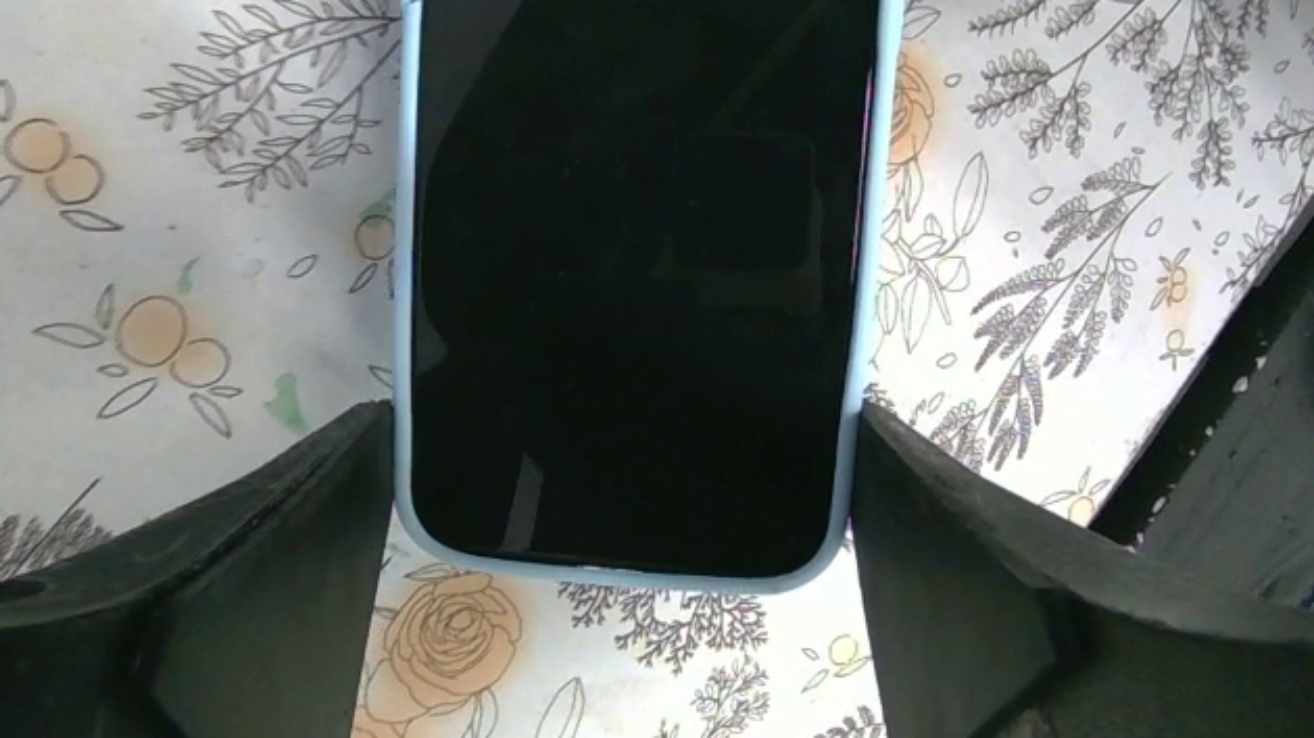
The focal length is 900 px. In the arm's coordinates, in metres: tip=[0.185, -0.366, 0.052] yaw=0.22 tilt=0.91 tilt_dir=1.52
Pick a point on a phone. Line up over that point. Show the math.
Phone: at (655, 7)
Where the gripper would land: (625, 426)
Offset right in the image ≈ -0.001 m
Offset up in the image ≈ 0.064 m
Image right, in the arm's axes = (cos(yaw), sin(yaw)) = (cos(0.22), sin(0.22)) = (0.976, 0.218)
Image up, in the arm's axes = (-sin(yaw), cos(yaw)) = (-0.218, 0.976)
Move = offset right × image right + offset up × image up = -0.001 × (0.976, 0.218) + 0.064 × (-0.218, 0.976) = (-0.015, 0.062) m
Goal = tip + move = (0.185, -0.366) + (-0.015, 0.062) = (0.170, -0.304) m
Distance to move = √((-0.015)² + 0.062²) = 0.064 m
Lined up before the move (within 0.02 m)? 0.064 ≥ 0.02, so no
